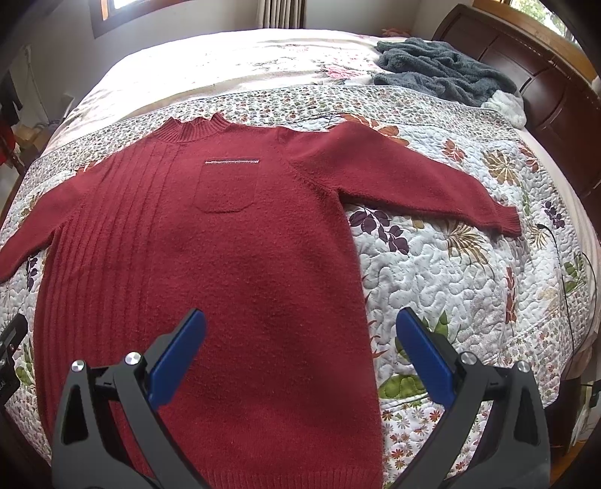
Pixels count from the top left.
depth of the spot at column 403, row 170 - 31 centimetres.
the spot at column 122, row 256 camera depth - 23 centimetres.
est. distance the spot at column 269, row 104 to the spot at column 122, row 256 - 42 centimetres.
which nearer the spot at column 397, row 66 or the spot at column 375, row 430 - The spot at column 375, row 430.
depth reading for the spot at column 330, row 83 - 48 centimetres.
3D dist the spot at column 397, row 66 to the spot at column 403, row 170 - 61 centimetres.
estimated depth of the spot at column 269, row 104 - 44 centimetres.
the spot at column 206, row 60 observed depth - 60 centimetres.
